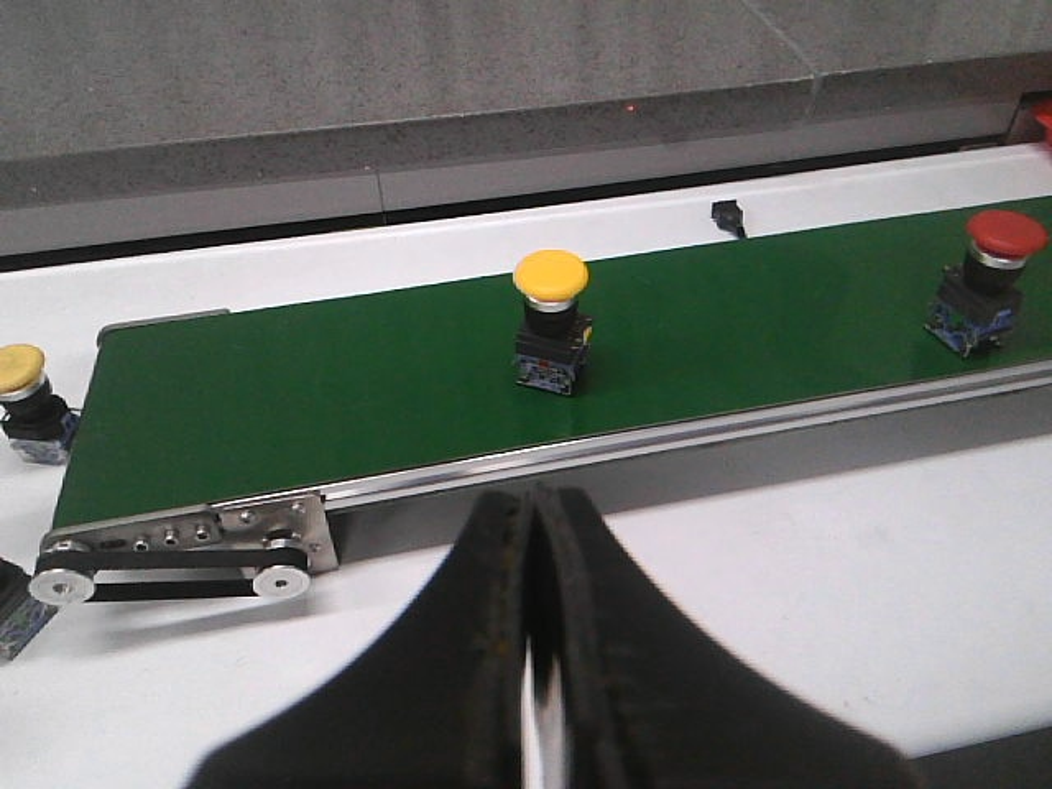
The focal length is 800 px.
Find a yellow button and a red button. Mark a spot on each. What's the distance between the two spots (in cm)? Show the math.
Yellow button: pixel (549, 275), depth ≈ 40.9 cm
Red button: pixel (1006, 234), depth ≈ 42.1 cm
Gap across the image ≈ 23.8 cm
Depth gap = 42.1 − 40.9 = 1.2 cm
Total distance = √(gap across the image² + depth gap²) = √(23.8² + 1.2²) = 23.8 cm
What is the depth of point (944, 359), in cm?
45.6
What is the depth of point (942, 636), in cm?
41.1
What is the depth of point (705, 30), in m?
0.742
